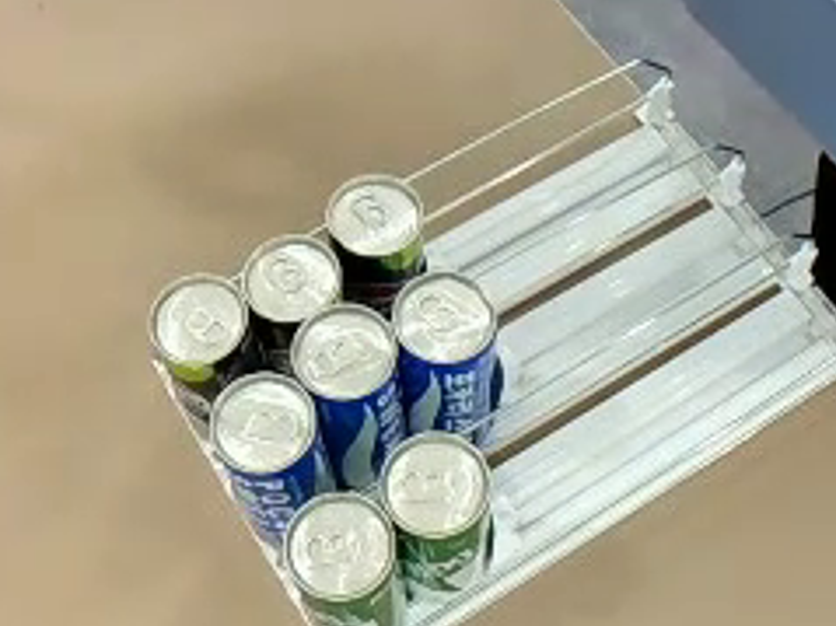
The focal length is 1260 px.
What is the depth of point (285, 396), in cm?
59.2
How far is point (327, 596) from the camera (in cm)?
55.8
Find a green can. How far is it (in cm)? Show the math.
Pixel: (438, 473)
Edge pixels: (390, 515), (491, 515)
Apparent size = 491 - 390 = 101 px
Real size ≈ 4.7 cm
Distance = focal length * real size / apparent size = 1260 * 4.7 / 101 = 58.6 cm
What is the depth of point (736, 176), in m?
0.81
